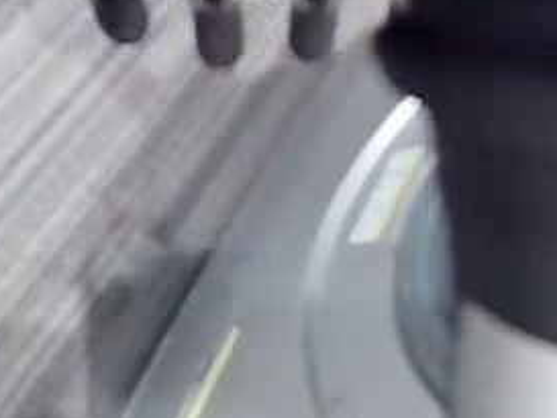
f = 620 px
Q1. Does the surface at (x=3, y=262) lie beyond 1000 millimeters of the camera? Yes or no?
A1. no

Q2. Tell me the distance from the viewpoint to the surface at (x=343, y=151). (in millimeters)
A2. approx. 568 millimeters

Q3. What's the distance between the surface at (x=3, y=262) and the surface at (x=419, y=158) (millimeters)?
A3. approx. 371 millimeters

Q4. please estimate depth for the surface at (x=176, y=141)
(in millimeters)
A4. approx. 648 millimeters

